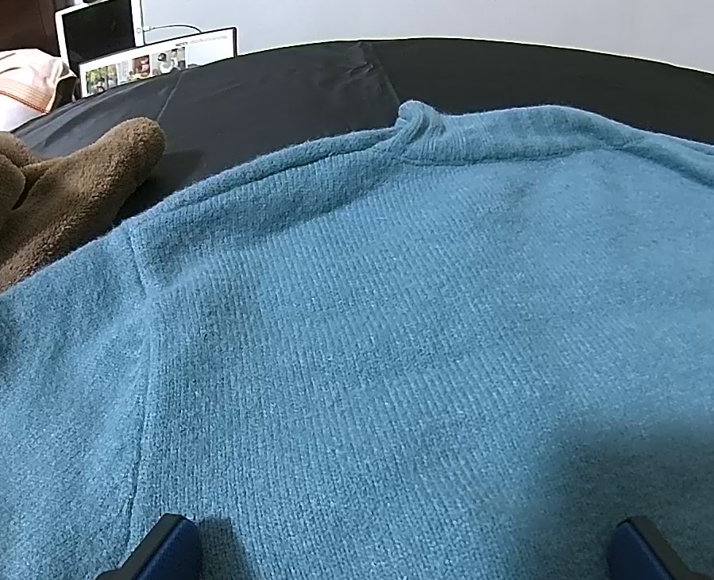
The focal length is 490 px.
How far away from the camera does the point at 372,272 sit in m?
0.16

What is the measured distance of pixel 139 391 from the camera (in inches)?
5.14

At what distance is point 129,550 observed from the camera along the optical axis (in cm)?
9.7

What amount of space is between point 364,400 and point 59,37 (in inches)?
41.25

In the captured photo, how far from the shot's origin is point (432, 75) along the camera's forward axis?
0.34 metres

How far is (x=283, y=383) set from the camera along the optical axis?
0.431 ft

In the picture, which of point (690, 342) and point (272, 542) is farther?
point (690, 342)

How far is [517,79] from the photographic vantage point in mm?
334

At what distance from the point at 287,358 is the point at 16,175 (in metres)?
0.15

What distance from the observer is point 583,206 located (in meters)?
0.19

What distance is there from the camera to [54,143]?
31.1cm

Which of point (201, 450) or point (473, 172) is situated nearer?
point (201, 450)

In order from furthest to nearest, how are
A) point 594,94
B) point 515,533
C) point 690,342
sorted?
point 594,94 > point 690,342 > point 515,533

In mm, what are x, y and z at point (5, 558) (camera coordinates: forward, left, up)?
(92, 99, -65)

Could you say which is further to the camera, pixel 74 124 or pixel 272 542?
pixel 74 124

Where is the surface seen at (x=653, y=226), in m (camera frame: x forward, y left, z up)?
(0.181, -0.124, 0.033)

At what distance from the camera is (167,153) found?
10.48 inches

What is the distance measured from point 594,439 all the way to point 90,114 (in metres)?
0.41

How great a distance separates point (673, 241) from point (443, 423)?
134 mm

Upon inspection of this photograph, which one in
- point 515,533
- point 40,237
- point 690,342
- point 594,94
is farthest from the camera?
point 594,94

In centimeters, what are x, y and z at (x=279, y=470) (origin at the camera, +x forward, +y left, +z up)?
(11.3, 2.0, -4.4)

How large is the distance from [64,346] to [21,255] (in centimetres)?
6.2

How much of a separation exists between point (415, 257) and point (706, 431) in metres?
0.11
